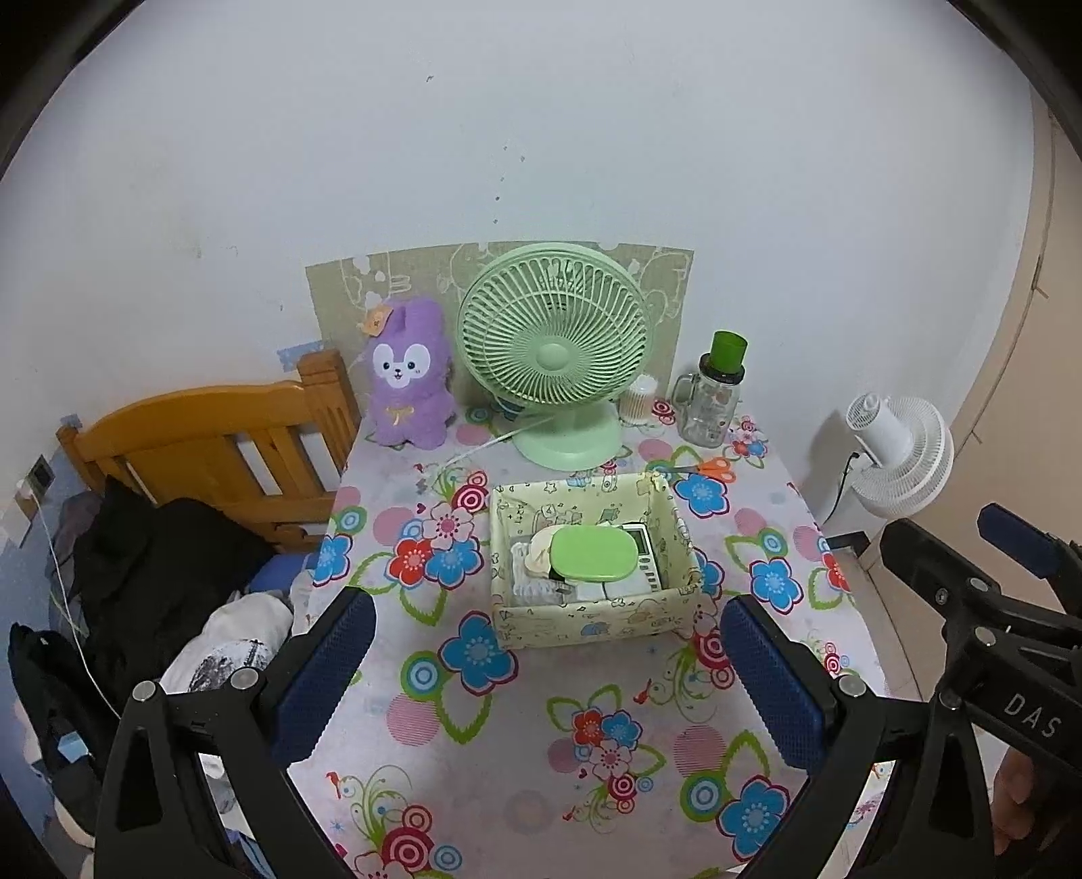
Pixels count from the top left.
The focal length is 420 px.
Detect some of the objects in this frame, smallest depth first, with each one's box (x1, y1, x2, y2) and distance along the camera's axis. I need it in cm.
- green desk fan: [457, 243, 651, 471], 40.4 cm
- green plastic container: [550, 525, 638, 583], 42.8 cm
- fabric storage basket: [490, 471, 702, 648], 47.1 cm
- white cloth: [160, 592, 293, 838], 52.8 cm
- purple plush toy: [362, 298, 455, 450], 56.0 cm
- glass jar: [672, 354, 745, 448], 59.2 cm
- white ribbed bottle: [618, 374, 658, 425], 66.0 cm

